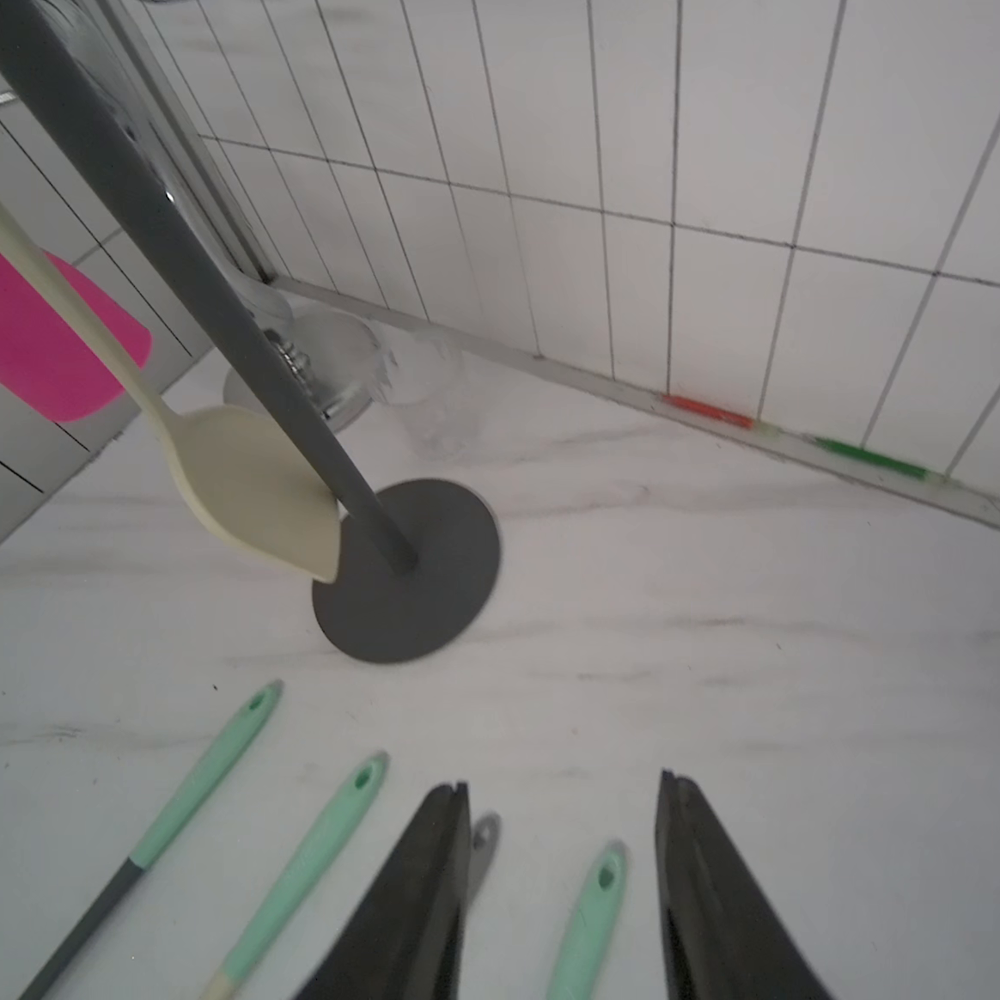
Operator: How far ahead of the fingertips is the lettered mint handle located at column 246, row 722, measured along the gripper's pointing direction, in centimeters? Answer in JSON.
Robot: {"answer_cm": 20.2}
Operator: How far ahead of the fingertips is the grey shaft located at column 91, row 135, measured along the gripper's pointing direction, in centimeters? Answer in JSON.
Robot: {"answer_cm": 14.8}
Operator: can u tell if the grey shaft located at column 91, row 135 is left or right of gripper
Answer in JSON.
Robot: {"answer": "left"}
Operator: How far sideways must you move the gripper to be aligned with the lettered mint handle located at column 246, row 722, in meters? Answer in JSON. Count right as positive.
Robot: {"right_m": -0.201}
